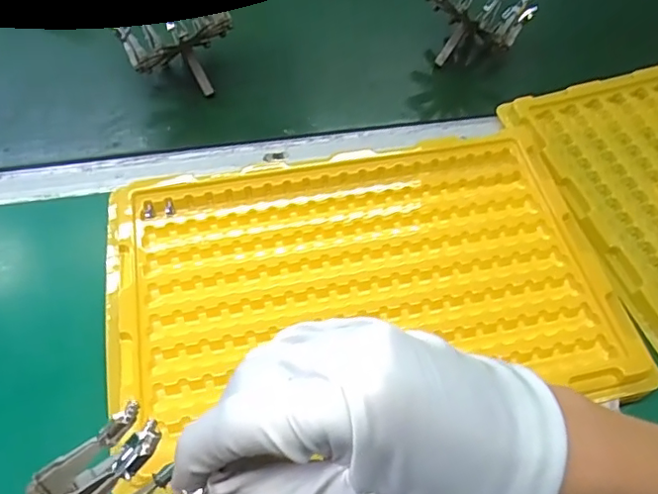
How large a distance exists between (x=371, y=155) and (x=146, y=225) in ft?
0.641

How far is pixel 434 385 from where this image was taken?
172 millimetres

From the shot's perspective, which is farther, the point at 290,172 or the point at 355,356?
the point at 290,172

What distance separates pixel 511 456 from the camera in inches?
6.90

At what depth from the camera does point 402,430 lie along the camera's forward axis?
162mm

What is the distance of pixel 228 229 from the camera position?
45.9 centimetres

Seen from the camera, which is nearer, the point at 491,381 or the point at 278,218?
the point at 491,381

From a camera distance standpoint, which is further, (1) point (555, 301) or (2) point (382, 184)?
(2) point (382, 184)

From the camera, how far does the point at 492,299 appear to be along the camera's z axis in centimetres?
41.8

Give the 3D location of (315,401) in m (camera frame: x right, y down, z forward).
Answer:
(-0.004, 0.046, 0.163)

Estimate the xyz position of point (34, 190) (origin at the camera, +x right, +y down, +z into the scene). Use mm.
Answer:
(-260, -49, 505)

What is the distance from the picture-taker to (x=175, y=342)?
389 mm

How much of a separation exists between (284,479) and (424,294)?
25.3cm

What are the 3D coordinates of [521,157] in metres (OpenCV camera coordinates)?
(0.170, -0.078, 0.494)

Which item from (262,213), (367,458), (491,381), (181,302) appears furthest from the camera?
(262,213)

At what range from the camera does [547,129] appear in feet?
1.759

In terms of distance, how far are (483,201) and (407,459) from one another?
34.2 cm

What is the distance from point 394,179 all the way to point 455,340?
16.0cm

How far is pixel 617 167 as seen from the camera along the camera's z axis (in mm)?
510

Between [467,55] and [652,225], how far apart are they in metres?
0.283

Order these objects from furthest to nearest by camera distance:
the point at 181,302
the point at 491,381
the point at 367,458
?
1. the point at 181,302
2. the point at 491,381
3. the point at 367,458

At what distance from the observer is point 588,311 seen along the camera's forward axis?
41.2 centimetres

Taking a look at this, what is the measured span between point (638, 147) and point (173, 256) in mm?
428
